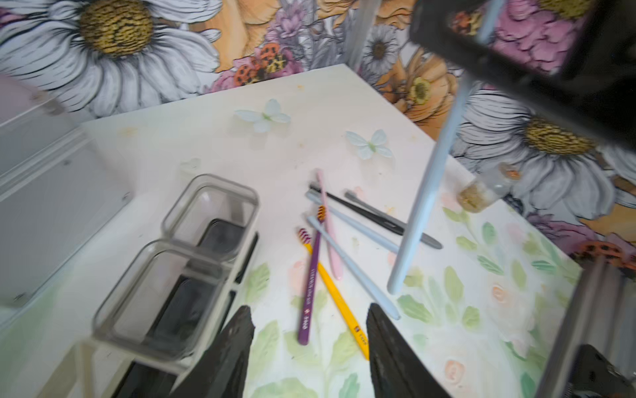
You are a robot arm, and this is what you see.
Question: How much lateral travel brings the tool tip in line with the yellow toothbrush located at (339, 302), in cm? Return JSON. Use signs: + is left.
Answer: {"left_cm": -3.9}

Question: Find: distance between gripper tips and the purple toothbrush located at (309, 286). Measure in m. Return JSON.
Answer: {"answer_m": 0.218}

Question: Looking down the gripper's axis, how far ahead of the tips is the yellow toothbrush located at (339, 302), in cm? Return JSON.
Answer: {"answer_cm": 14.5}

